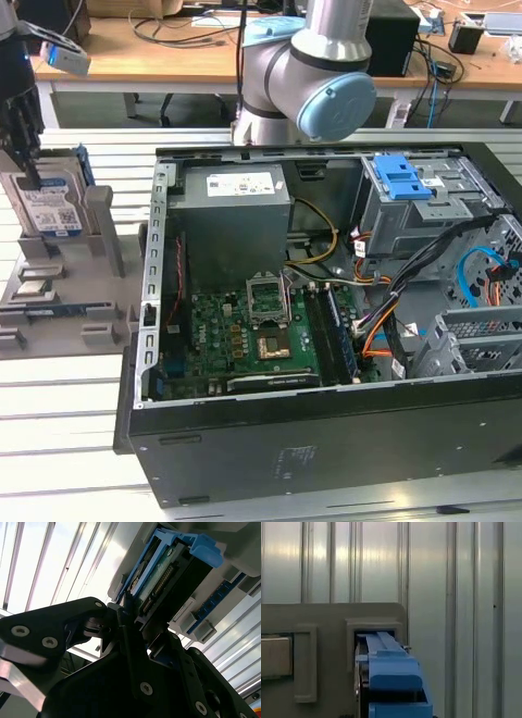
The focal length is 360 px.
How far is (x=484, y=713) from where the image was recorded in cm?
30.6

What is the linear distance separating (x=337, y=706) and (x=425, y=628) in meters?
0.094

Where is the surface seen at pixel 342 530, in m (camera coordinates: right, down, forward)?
(-0.040, -0.074, 0.286)

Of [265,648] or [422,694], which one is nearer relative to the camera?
[422,694]

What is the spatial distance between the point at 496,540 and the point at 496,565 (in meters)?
0.022

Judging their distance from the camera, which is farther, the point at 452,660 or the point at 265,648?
the point at 452,660

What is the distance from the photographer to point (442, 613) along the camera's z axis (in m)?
0.298

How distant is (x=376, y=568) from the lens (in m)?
0.290

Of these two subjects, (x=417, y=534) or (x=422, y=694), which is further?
(x=417, y=534)

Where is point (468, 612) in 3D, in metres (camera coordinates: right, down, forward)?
(0.064, -0.007, 0.301)

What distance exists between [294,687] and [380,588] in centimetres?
10.4

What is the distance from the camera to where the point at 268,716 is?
0.913 ft

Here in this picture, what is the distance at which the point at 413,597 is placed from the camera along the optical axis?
29.5 centimetres

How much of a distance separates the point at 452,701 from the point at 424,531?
143mm

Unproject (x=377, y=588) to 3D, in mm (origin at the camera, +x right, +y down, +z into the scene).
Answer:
(-12, -26, 291)

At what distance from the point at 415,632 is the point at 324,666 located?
7.9cm

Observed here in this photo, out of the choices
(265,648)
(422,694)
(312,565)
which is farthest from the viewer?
(312,565)

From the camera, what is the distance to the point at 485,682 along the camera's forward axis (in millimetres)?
306

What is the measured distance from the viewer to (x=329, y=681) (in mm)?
281

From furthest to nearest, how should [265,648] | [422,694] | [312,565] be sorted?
[312,565] > [265,648] > [422,694]

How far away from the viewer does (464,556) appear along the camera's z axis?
299 mm

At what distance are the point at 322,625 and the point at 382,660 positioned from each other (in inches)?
6.19

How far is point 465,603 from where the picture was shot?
30.1 centimetres
